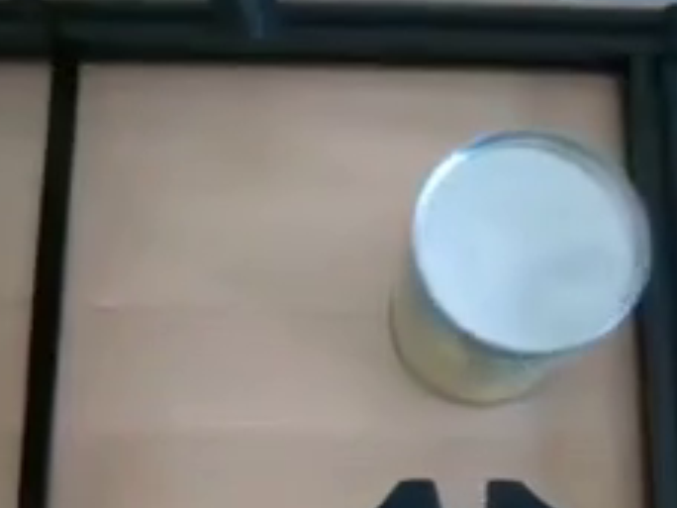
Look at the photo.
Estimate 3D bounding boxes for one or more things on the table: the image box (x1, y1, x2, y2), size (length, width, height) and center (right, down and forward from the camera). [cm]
1. white tin can: [389, 134, 650, 404]; [7.1, 6.9, 9.4]; [5.5, 1.3, 32.2] cm

